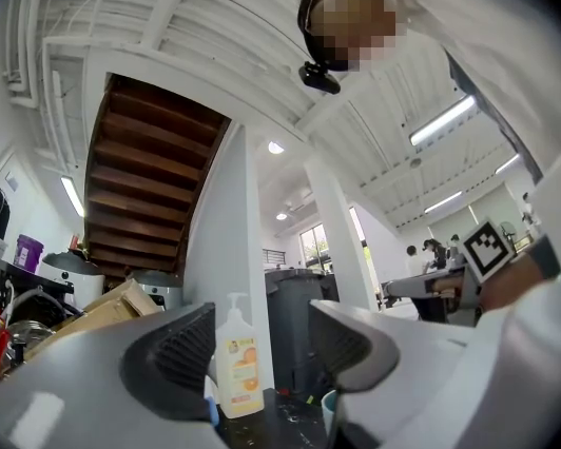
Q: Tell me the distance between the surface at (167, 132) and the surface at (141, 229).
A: Approx. 1.10 m
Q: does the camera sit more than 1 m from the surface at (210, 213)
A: Yep
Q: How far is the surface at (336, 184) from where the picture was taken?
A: Approx. 1.58 m
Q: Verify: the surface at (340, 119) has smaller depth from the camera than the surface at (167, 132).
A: Nope
